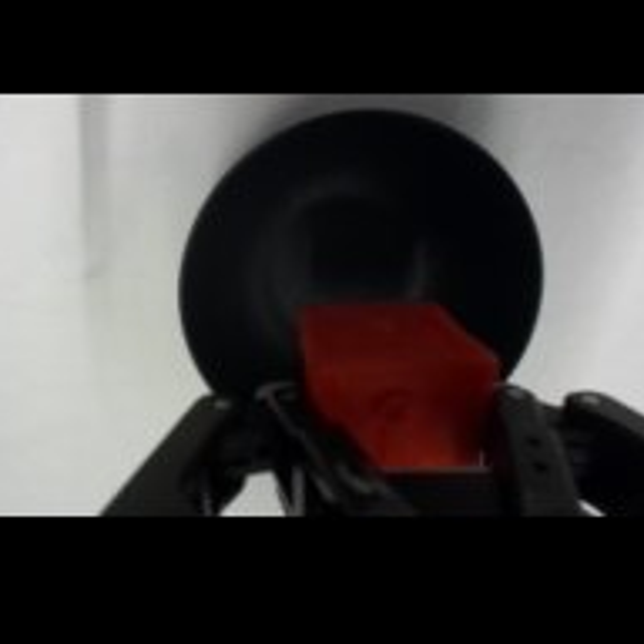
(1) Quick one: depth of the bowl @ (266, 249)?
A) 23.7 centimeters B) 44.2 centimeters
Solution: A
(2) Quick one: depth of the cube @ (390, 387)?
A) 11.2 centimeters B) 5.6 centimeters
Solution: A
(3) Quick one: depth of the surface at (531, 316)?
A) 20.5 centimeters B) 30.8 centimeters
Solution: A
(4) Quick one: depth of the surface at (162, 464)?
A) 4.1 centimeters B) 1.9 centimeters C) 0.9 centimeters D) 8.8 centimeters
Solution: D
(5) Quick one: depth of the surface at (88, 115)?
A) 13.2 centimeters B) 21.5 centimeters
Solution: B
